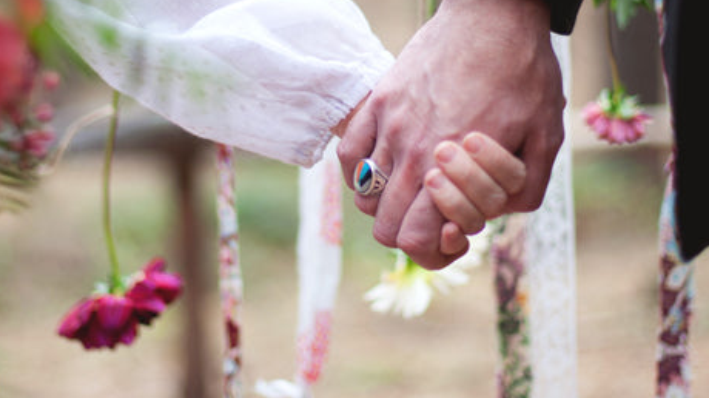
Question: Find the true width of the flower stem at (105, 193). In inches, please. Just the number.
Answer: 0.2

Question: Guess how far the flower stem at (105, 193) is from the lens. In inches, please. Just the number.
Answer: 30.1

